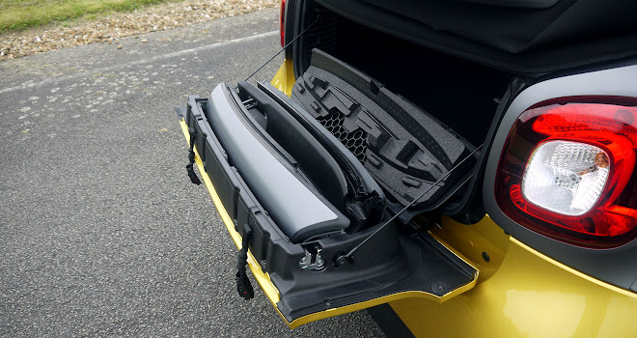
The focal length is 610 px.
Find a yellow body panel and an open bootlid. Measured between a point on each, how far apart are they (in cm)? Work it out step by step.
Yellow body panel: pixel (269, 284), depth ≈ 108.0 cm
Open bootlid: pixel (330, 189), depth ≈ 124.0 cm
Offset across the image ≈ 19.6 cm
Depth offset = 124.0 - 108.0 = 16.0 cm
Straight-line distance = sqrt(offset across the image^2 + depth offset^2) = sqrt(19.6^2 + 16.0^2) = 25.3 cm
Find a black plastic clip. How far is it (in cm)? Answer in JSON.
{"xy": [241, 267], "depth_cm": 114.0}
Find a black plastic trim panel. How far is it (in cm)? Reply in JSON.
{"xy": [328, 283], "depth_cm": 108.3}
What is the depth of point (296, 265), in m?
1.047
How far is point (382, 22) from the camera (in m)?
1.239
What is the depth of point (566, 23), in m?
0.898
